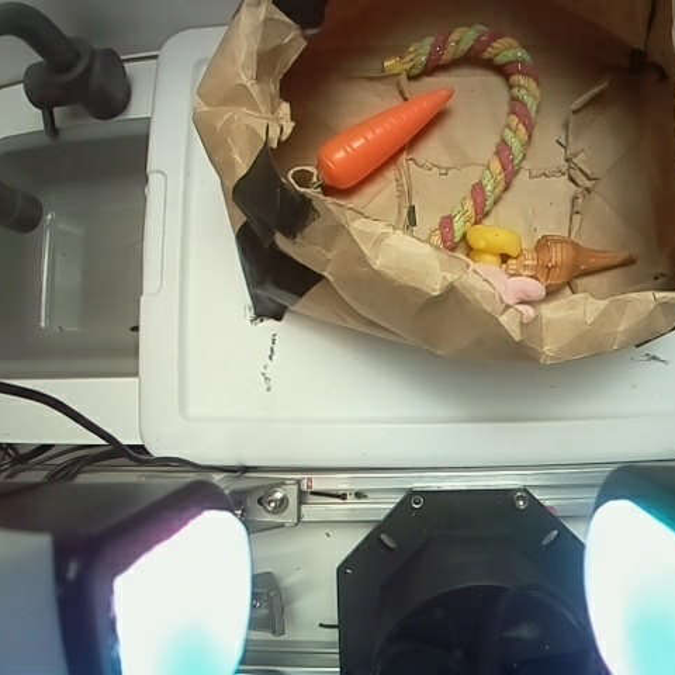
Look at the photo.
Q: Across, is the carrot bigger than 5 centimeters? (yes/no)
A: No
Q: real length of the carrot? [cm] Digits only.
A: 9.7
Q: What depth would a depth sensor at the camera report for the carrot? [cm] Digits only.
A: 27.9
